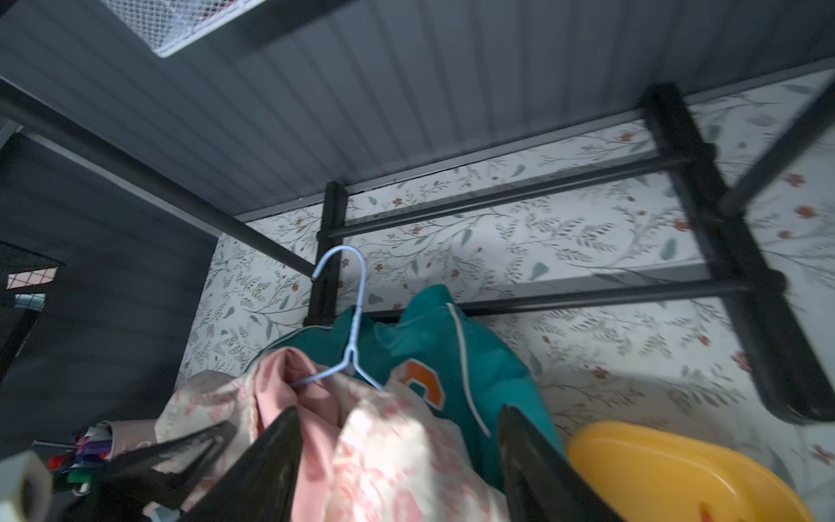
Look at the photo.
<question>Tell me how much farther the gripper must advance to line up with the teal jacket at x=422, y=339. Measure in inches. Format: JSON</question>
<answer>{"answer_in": 7.0}</answer>
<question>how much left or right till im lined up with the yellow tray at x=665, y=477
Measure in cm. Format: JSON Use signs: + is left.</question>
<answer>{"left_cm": -25.5}</answer>
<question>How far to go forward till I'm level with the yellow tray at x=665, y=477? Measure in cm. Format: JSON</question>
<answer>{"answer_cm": 10.6}</answer>
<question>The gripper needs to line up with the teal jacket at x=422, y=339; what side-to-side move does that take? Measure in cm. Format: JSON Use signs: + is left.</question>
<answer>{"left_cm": -1.6}</answer>
